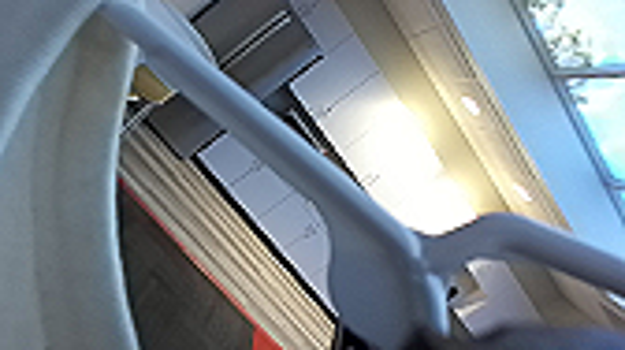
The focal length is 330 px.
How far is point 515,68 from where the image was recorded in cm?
301.1

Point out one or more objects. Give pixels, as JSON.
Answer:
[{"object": "hanger", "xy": [280, 169]}]

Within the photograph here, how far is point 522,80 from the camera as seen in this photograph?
9.966ft

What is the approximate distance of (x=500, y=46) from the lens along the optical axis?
9.717 ft
